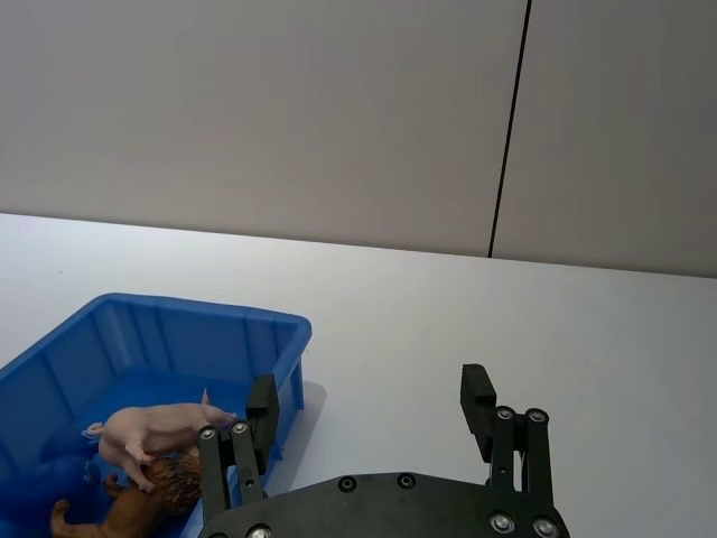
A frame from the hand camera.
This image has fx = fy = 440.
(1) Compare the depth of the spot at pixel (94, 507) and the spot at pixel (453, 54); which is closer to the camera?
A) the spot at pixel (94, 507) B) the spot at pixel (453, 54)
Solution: A
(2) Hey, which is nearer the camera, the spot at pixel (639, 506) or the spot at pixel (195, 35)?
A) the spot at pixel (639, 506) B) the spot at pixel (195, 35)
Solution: A
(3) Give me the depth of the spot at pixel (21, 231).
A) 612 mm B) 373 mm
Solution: A
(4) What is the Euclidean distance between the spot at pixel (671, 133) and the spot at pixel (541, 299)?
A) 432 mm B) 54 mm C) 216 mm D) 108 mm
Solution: C
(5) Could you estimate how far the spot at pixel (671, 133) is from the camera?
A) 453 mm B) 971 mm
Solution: A
